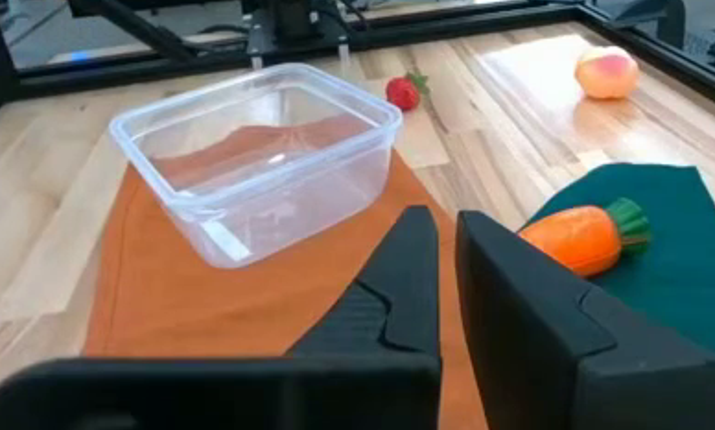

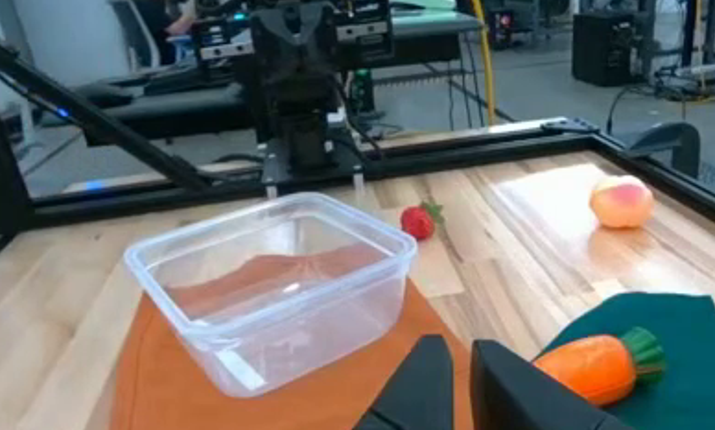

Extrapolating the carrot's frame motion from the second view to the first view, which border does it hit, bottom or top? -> top
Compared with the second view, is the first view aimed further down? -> yes
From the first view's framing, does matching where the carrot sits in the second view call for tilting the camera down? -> no
